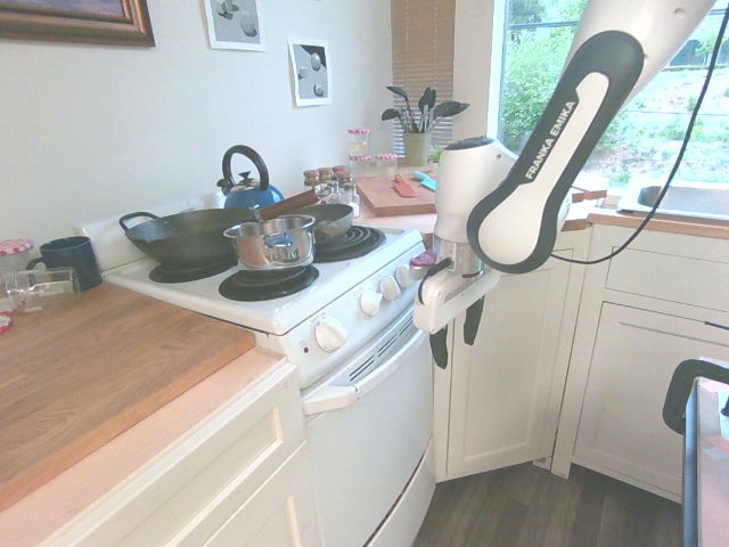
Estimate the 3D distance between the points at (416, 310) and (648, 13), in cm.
41.7
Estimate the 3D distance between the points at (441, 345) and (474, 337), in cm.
10.4
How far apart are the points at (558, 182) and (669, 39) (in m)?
0.156
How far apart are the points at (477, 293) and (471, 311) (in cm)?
5.3
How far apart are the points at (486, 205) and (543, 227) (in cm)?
6.5
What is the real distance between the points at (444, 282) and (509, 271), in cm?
11.5
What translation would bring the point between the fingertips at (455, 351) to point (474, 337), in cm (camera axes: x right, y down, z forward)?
3.6, -2.1, 1.5
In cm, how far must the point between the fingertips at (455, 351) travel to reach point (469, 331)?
4.6
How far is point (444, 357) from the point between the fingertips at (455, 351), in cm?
5.6
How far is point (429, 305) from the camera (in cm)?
62.5
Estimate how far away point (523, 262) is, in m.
0.501
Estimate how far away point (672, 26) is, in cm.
41.0
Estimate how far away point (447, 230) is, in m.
0.627
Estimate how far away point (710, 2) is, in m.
0.410
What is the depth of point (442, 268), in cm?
63.3
